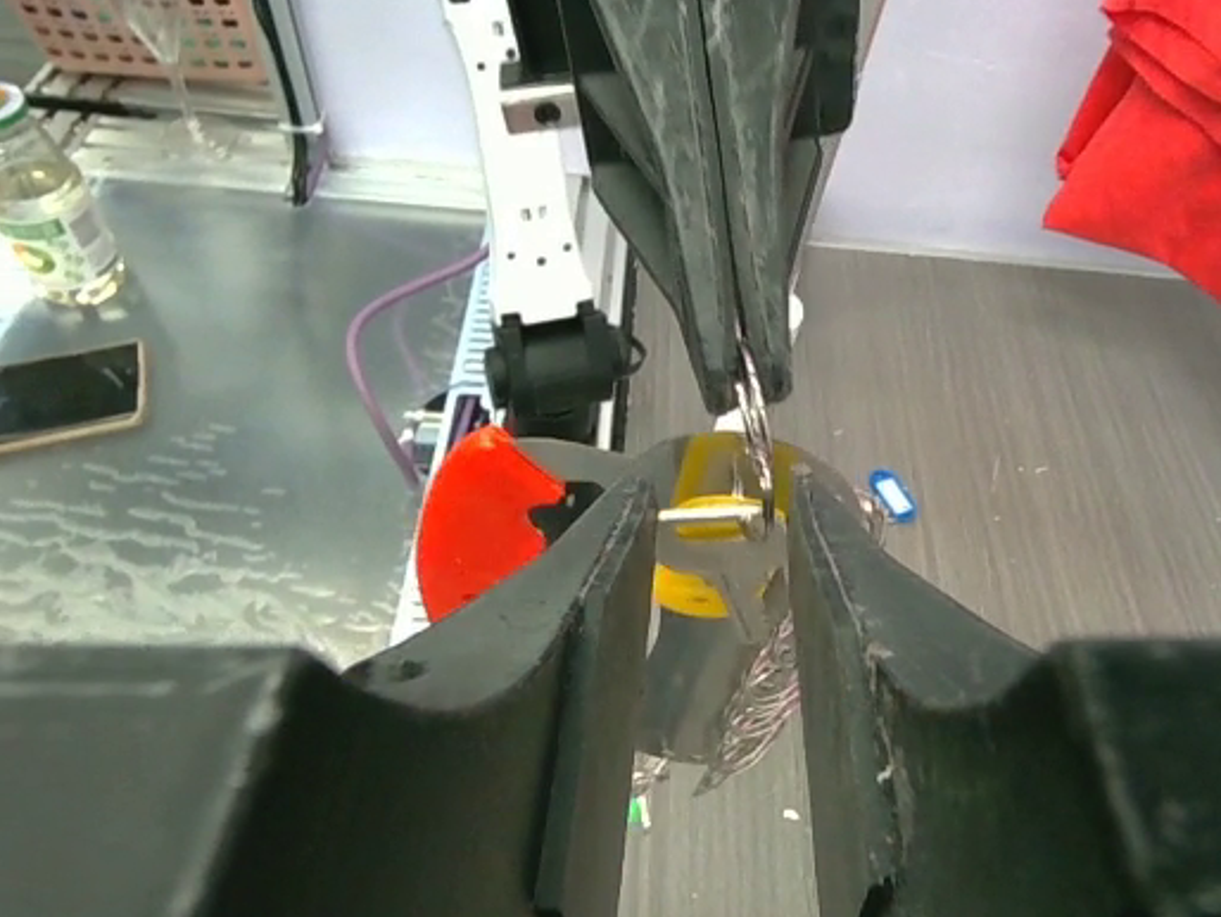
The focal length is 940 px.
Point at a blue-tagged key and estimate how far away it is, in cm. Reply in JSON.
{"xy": [884, 483], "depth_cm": 71.3}
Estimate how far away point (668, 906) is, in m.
0.517
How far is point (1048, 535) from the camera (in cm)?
70.8
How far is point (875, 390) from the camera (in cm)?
77.9
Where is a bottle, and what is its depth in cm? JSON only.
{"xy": [41, 203], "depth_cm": 65.2}
